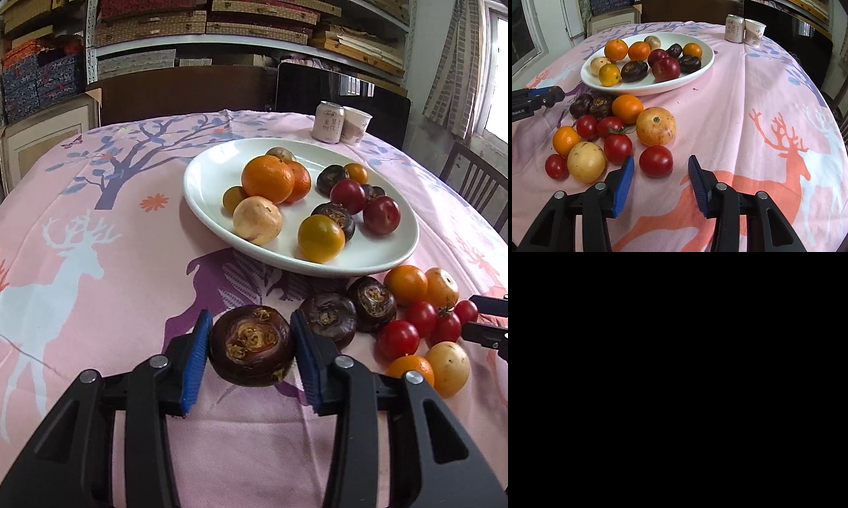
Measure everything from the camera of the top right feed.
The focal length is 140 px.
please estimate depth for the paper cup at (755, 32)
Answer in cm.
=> I'd say 30.4 centimetres.
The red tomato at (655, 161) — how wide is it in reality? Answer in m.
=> The red tomato at (655, 161): about 0.030 metres.
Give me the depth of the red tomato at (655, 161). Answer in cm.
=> It's about 11.9 centimetres away.
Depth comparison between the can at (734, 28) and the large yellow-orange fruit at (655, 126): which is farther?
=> The more distant is the can.
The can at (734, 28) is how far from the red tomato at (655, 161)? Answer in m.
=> 0.448 metres
